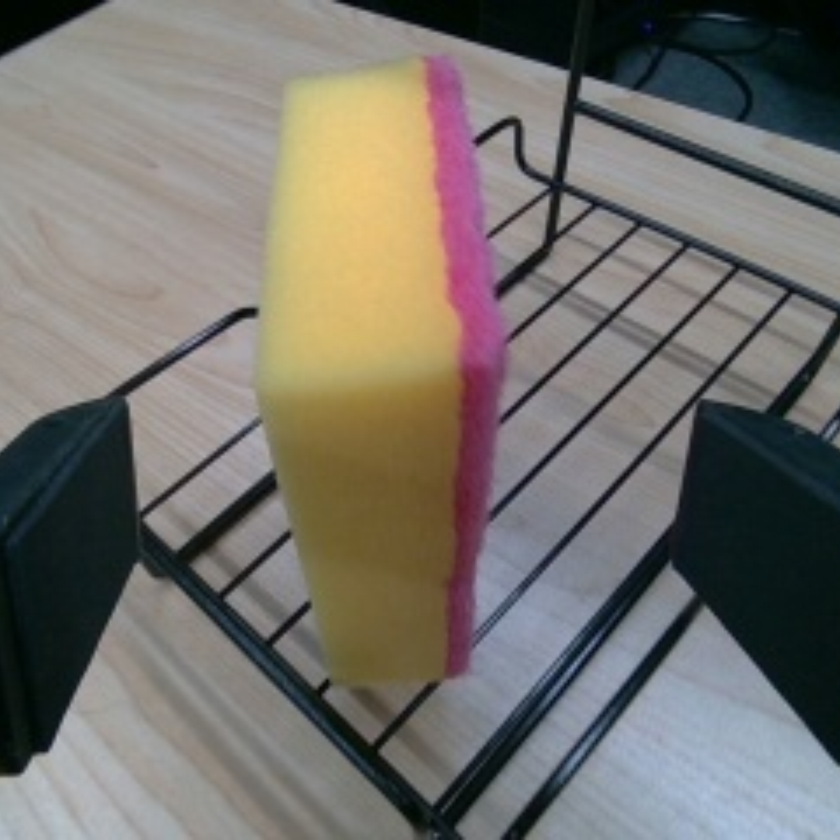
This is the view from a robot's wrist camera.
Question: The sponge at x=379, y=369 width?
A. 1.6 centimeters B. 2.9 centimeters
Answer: B

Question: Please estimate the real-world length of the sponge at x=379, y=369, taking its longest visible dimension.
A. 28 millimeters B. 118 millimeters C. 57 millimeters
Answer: B

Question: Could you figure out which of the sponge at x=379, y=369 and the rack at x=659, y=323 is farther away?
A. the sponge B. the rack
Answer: B

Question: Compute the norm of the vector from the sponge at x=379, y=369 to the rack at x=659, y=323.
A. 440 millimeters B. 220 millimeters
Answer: B

